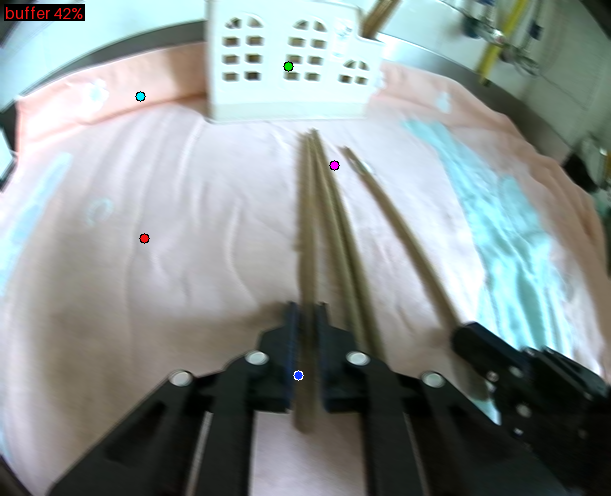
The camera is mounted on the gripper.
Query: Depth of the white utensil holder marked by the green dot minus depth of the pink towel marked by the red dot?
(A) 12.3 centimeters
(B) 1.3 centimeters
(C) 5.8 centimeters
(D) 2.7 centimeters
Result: C
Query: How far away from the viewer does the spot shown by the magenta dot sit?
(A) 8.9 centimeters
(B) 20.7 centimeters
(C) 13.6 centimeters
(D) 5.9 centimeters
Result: B
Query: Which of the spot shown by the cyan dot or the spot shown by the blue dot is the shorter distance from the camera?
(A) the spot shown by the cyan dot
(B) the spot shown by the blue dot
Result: B
